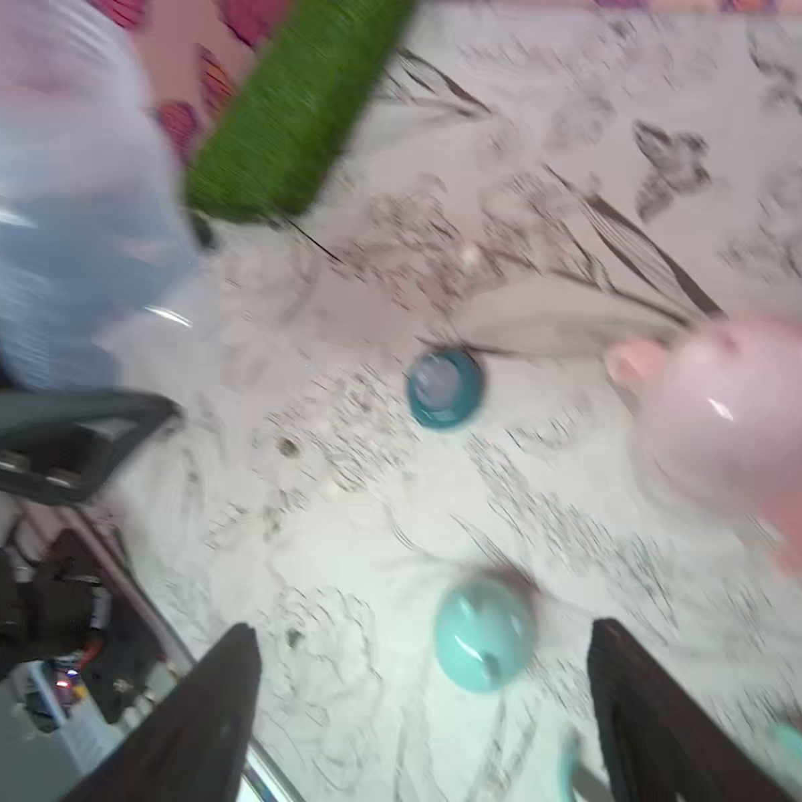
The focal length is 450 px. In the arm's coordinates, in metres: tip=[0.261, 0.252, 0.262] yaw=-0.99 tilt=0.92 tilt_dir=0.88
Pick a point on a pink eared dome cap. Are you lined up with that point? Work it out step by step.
Pink eared dome cap: pixel (744, 424)
Going straight down, the gripper lands at: (556, 614)
Gap right in the image ≈ 0.088 m
Gap up in the image ≈ 0.061 m
Image right, in the arm's axes = (cos(yaw), sin(yaw)) = (cos(-0.99), sin(-0.99)) = (0.549, -0.836)
Image up, in the arm's axes = (-sin(yaw), cos(yaw)) = (0.836, 0.549)
Move = gap right × image right + gap up × image up = 0.088 × (0.549, -0.836) + 0.061 × (0.836, 0.549) = (0.099, -0.040) m
Goal = tip + move = (0.261, 0.252) + (0.099, -0.040) = (0.360, 0.212) m
Length of the move = √(0.099² + (-0.040)²) = 0.107 m
Lined up (within 0.02 m)? 0.107 ≥ 0.02, so no
